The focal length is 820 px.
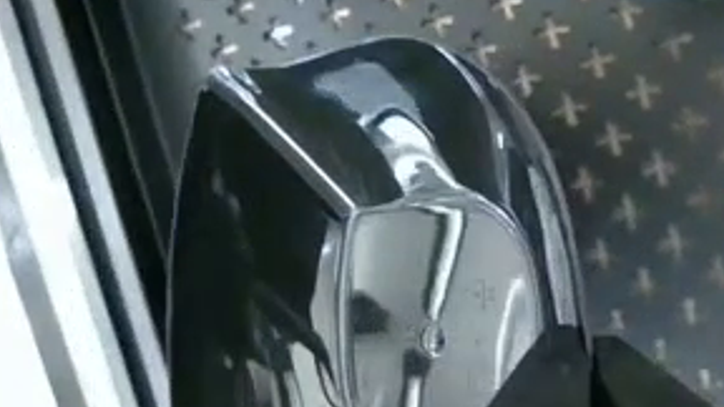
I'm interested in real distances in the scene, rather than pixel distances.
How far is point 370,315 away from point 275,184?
0.03m

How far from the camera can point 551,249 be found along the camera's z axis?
0.12 metres

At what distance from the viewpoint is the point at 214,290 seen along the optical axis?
0.553ft

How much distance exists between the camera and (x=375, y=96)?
14.4cm

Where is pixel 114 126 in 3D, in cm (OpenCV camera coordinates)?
(-5.8, -1.8, 21.1)

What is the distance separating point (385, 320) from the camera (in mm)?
149

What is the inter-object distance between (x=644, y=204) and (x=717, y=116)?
23mm

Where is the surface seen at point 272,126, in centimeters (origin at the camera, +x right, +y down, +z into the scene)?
(-1.5, -1.4, 15.4)

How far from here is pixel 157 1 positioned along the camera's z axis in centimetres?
21.0

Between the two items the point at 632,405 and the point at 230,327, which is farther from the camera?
the point at 230,327

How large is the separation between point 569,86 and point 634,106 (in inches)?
0.56

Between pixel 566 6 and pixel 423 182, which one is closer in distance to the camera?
pixel 423 182

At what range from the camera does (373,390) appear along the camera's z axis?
0.15 meters

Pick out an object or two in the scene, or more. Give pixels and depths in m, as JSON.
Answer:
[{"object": "plate", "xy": [370, 310], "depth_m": 0.150}]

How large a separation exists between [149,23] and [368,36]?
60mm

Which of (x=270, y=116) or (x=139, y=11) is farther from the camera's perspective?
(x=139, y=11)

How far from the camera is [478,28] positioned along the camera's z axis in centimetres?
17.1

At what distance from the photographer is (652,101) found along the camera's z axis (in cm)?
15.7
